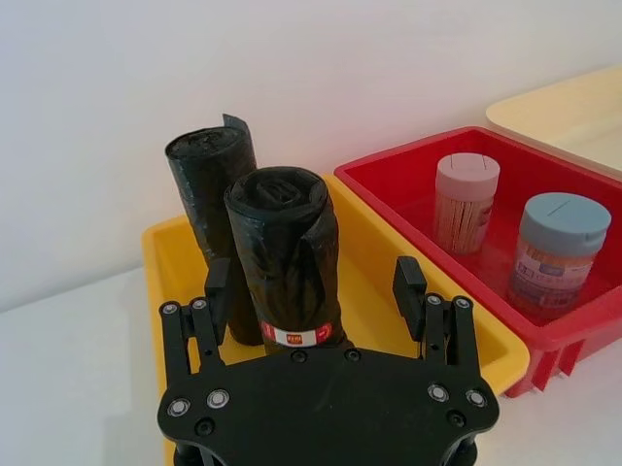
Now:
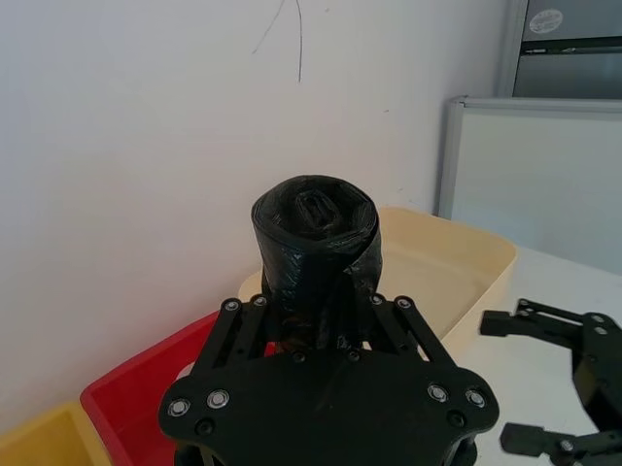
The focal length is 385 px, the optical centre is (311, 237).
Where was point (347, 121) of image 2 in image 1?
out of view
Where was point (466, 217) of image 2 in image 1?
out of view
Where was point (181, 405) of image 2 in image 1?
on the gripper
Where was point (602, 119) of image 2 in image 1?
out of view
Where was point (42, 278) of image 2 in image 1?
[309, 51]
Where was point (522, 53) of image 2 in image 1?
out of view
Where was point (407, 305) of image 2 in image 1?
on the gripper
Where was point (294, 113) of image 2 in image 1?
out of view
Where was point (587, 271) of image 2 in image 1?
out of view
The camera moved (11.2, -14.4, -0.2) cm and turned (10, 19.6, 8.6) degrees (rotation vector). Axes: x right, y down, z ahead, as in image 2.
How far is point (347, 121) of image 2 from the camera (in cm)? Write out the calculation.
In image 1: out of view, so can't triangulate
Depth ~ 60.7 cm
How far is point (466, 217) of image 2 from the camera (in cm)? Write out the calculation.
In image 1: out of view, so can't triangulate
Depth ~ 84.2 cm
